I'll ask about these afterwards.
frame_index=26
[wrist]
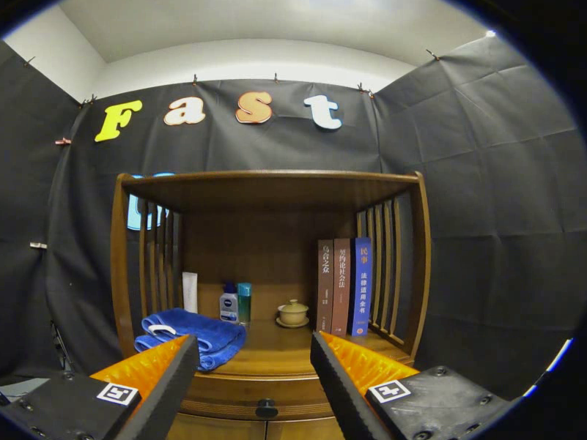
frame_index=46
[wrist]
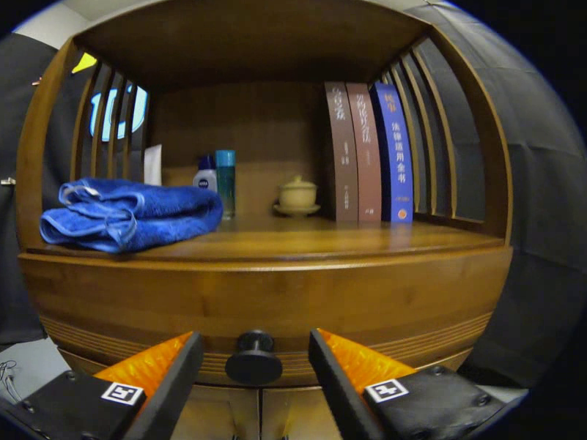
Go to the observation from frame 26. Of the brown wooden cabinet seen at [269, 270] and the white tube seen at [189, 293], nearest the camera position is the white tube.
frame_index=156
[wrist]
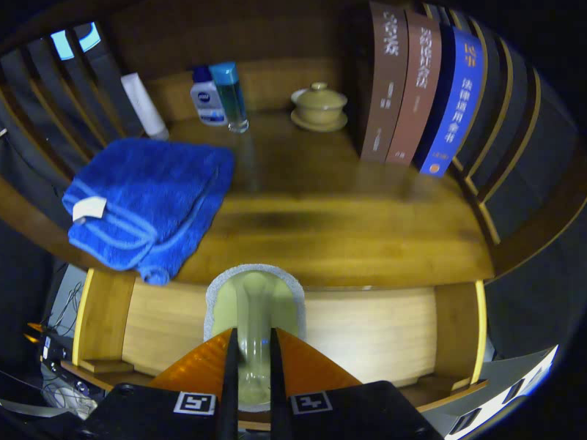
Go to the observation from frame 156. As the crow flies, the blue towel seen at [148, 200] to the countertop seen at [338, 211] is 20 cm.
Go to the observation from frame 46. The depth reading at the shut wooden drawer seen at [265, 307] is 15 cm.
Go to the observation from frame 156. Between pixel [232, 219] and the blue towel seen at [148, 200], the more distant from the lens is pixel [232, 219].
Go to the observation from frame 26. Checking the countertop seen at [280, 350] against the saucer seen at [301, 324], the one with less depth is the countertop.
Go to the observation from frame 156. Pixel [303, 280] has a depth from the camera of 22 cm.
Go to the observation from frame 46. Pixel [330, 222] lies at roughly 36 cm from the camera.
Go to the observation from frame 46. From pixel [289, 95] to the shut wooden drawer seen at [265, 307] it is 53 cm.
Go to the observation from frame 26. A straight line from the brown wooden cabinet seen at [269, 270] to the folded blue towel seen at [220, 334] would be 31 cm long.
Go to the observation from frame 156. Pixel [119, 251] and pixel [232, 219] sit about 13 cm from each other.
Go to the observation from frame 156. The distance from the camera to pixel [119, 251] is 20 cm.
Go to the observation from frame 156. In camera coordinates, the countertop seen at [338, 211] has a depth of 26 cm.
